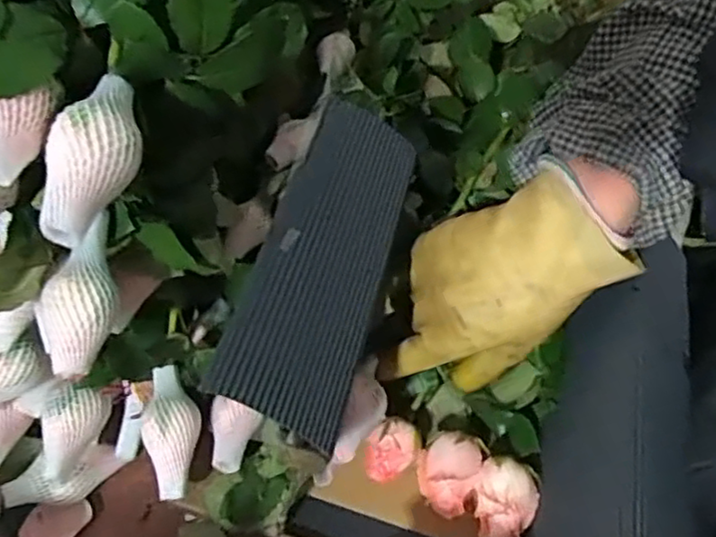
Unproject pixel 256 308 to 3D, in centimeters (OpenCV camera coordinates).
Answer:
(-4.8, 1.9, 31.0)

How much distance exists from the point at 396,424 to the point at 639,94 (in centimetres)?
24.6

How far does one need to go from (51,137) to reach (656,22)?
1.013 feet

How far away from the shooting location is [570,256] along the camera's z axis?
0.347 meters

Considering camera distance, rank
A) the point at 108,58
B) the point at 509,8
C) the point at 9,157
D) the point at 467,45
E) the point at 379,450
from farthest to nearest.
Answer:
the point at 509,8
the point at 467,45
the point at 379,450
the point at 108,58
the point at 9,157

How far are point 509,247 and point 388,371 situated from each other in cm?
12.6

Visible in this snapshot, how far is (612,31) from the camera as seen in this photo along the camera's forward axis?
0.370m

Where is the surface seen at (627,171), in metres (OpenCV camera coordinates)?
(0.138, -0.050, 0.334)

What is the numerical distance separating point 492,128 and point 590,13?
1.026ft

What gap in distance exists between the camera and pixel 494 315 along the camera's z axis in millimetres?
365

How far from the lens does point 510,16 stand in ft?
2.447

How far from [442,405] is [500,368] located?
0.086 meters

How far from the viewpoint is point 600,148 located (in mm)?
332

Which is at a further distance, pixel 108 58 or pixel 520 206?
pixel 520 206

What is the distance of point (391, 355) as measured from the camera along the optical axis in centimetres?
43.4

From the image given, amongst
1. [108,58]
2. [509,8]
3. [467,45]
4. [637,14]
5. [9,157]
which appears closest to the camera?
[9,157]

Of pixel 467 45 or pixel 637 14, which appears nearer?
pixel 637 14

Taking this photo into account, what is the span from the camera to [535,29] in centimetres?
62.8

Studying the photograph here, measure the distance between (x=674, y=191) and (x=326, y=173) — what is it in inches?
7.27

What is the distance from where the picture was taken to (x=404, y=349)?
413 millimetres

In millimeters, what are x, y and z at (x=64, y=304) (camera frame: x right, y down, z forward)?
(-138, 17, 308)

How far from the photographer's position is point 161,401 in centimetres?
40.9

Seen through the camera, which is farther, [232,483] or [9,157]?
[232,483]
